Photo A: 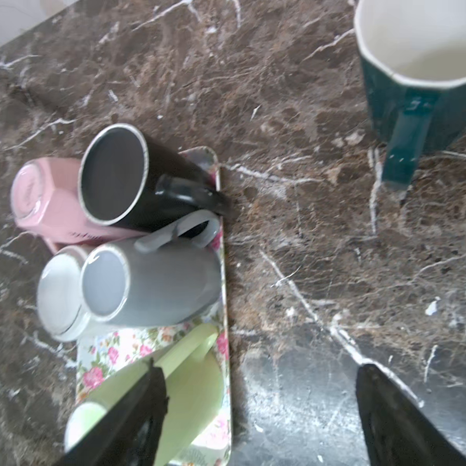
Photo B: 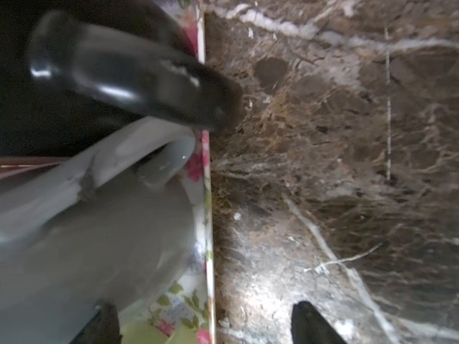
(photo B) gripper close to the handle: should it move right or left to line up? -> left
